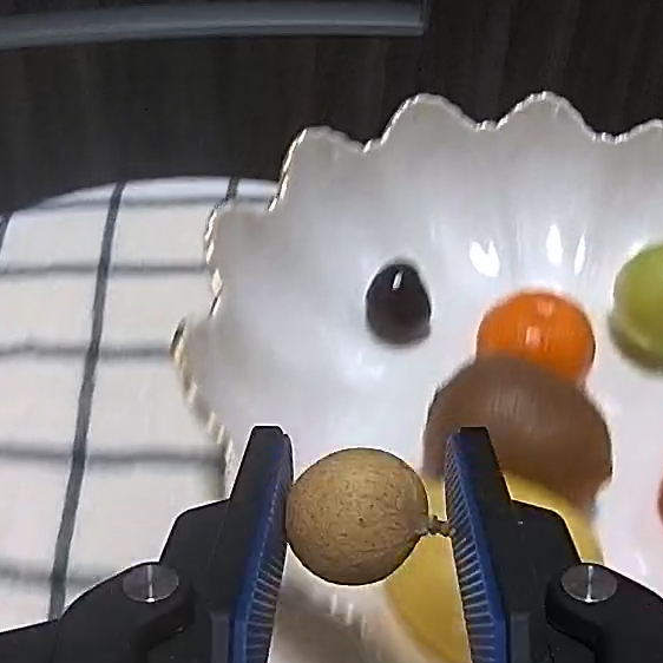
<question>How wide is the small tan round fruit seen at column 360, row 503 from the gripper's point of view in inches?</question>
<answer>0.9 in.</answer>
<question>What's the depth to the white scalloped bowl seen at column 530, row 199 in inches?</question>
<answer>13.6 in.</answer>
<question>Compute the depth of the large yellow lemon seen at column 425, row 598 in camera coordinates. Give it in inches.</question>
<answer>6.9 in.</answer>
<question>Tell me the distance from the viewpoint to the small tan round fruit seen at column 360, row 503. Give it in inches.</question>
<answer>4.2 in.</answer>
